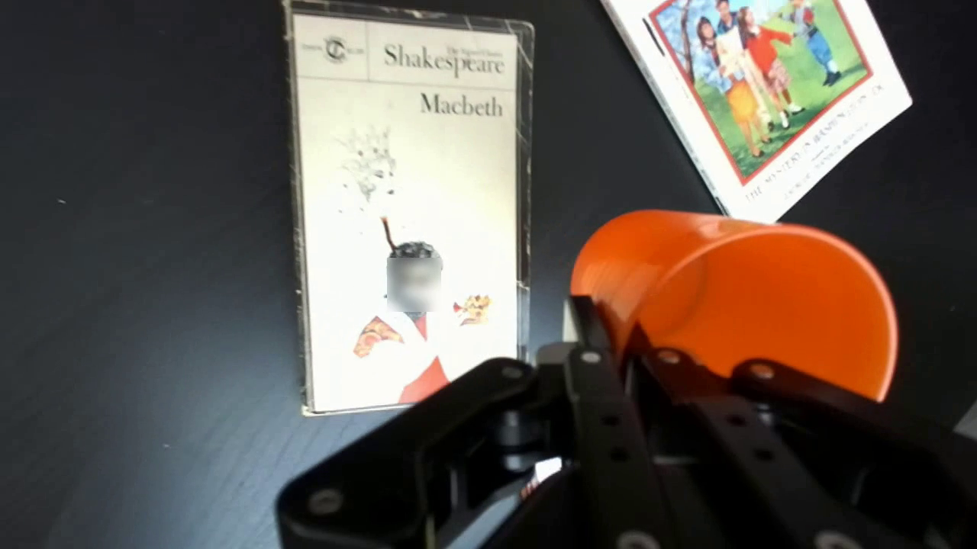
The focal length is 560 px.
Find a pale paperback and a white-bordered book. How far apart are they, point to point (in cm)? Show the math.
Pale paperback: at (413, 207), depth ~ 25.3 cm
White-bordered book: at (783, 95), depth ~ 31.6 cm
Offset in the image plane ~ 21.2 cm
Depth offset = 31.6 - 25.3 = 6.3 cm
Distance = sqrt(offset in the image plane**2 + depth offset**2) = sqrt(21.2**2 + 6.3**2) = 22.1 cm
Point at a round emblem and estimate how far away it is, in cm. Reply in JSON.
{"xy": [336, 50], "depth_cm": 23.4}
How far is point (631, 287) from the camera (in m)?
0.148
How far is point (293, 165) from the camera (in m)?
0.240
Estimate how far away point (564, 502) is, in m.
0.086
